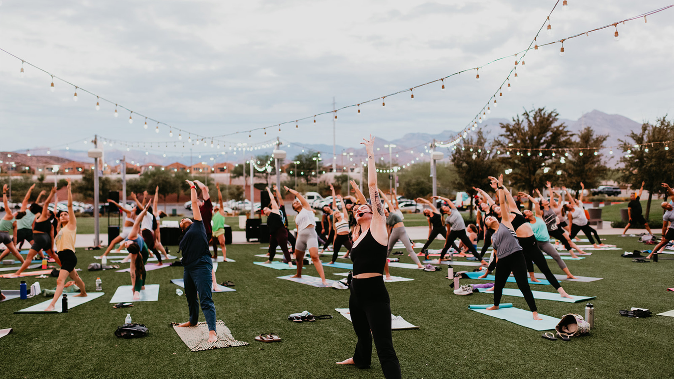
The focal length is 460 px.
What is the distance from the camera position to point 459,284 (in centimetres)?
919

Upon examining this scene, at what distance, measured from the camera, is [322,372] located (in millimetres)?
4527

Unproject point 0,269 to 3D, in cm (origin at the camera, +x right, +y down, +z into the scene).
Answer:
(-875, 207, 1186)

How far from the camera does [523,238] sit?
7.76 metres

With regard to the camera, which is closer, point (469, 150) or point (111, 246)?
point (111, 246)

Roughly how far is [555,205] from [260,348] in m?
11.4

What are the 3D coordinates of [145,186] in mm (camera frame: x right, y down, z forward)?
(-24806, -350, 59188)

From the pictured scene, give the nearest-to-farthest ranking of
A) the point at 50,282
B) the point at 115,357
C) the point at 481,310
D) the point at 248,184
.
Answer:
1. the point at 115,357
2. the point at 481,310
3. the point at 50,282
4. the point at 248,184

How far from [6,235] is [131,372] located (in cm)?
875

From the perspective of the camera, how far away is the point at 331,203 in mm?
30234

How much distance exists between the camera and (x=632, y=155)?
79.5 ft

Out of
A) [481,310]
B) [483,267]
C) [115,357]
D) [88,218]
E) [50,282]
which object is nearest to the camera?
[115,357]

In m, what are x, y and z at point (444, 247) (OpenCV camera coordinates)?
(3.00, 1.62, 12.73)

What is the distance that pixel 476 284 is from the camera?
9281 mm

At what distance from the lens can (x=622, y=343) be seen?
5.24 m

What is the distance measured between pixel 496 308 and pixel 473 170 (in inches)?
959

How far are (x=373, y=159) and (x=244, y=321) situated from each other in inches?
148

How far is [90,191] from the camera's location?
53.9 m

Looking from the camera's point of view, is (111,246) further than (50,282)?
Yes

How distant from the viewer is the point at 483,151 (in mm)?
30172

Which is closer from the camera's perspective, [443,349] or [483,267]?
[443,349]

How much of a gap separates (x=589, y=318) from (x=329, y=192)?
184 feet

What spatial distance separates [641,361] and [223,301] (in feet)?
19.6
